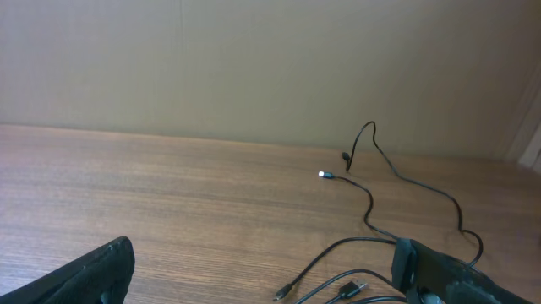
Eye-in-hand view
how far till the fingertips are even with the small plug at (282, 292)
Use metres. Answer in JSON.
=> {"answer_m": 0.124}
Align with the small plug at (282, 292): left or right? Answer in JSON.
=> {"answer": "right"}
